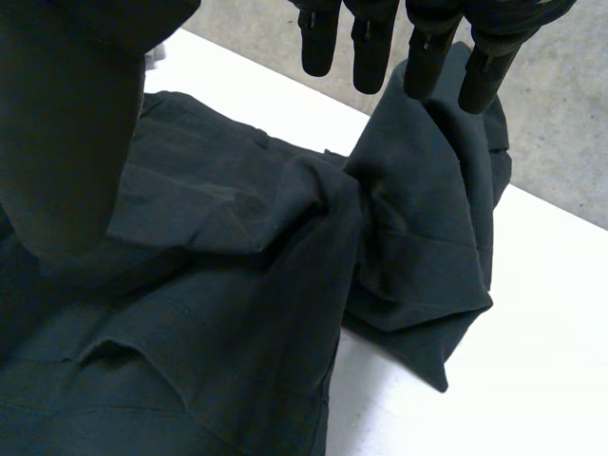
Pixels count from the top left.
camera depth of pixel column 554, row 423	24.4 cm
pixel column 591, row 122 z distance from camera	54.7 cm
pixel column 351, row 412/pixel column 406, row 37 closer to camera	pixel column 351, row 412
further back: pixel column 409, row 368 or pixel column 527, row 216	pixel column 527, row 216
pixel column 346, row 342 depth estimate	24.9 cm
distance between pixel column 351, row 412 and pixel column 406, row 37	61.7 cm
